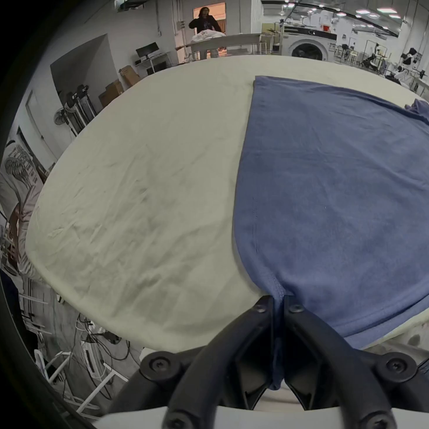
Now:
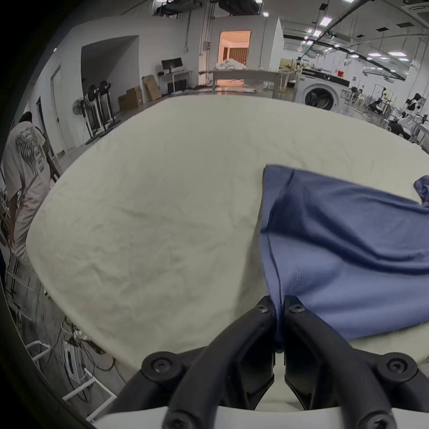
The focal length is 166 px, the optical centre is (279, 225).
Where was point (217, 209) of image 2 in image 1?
[191, 136]
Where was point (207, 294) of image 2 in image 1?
[173, 213]
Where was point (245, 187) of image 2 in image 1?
[222, 115]
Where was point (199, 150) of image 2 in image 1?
[177, 100]
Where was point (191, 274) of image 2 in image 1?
[159, 196]
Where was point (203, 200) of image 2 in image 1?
[178, 132]
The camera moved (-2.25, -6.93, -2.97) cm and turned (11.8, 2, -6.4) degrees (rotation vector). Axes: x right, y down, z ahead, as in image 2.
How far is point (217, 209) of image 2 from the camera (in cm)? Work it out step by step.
In image 1: (191, 136)
Lens distortion: too large to triangulate
Depth by eye ≈ 22.7 cm
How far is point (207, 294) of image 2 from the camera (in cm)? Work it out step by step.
In image 1: (173, 213)
Lens distortion: too large to triangulate
Depth by eye ≈ 15.7 cm
